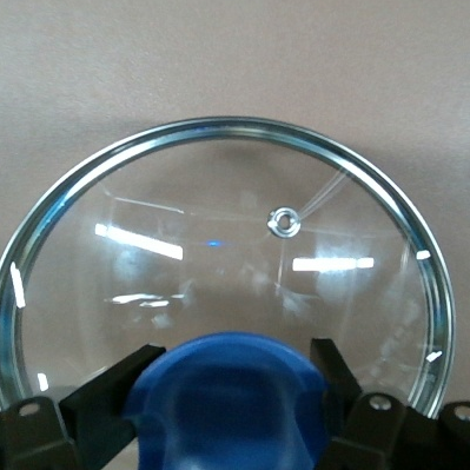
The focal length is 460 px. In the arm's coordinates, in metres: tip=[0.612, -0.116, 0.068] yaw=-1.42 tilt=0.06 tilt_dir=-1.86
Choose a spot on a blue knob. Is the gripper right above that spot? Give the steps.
Blue knob: at (227, 401)
Where the gripper would land: (237, 374)
Offset right in the picture ≈ -0.002 m
Offset up in the picture ≈ 0.011 m, after correcting for the viewing angle (in raw pixels, the point is below the landing spot)
Picture right, in the arm's axes = (cos(yaw), sin(yaw)) = (cos(-1.42), sin(-1.42)) = (0.150, -0.989)
Picture up, in the arm's axes = (-sin(yaw), cos(yaw)) = (0.989, 0.150)
Move = offset right · picture right + offset up · picture up = -0.002 · (0.150, -0.989) + 0.011 · (0.989, 0.150) = (0.011, 0.004) m
Goal = tip + move = (0.612, -0.116) + (0.011, 0.004) = (0.623, -0.112) m
Length of the move = √(0.011² + 0.004²) = 0.012 m
Lined up (within 0.02 m)? 0.012 < 0.02, so yes
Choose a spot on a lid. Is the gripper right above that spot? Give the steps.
Lid: at (239, 256)
Where the gripper would land: (237, 374)
Offset right in the picture ≈ 0.001 m
Offset up in the picture ≈ 0.029 m
Picture right, in the arm's axes = (cos(yaw), sin(yaw)) = (cos(-1.42), sin(-1.42)) = (0.150, -0.989)
Picture up, in the arm's axes = (-sin(yaw), cos(yaw)) = (0.989, 0.150)
Move = offset right · picture right + offset up · picture up = 0.001 · (0.150, -0.989) + 0.029 · (0.989, 0.150) = (0.029, 0.003) m
Goal = tip + move = (0.612, -0.116) + (0.029, 0.003) = (0.641, -0.113) m
Length of the move = √(0.029² + 0.003²) = 0.029 m
Lined up (within 0.02 m)? 0.029 ≥ 0.02, so no
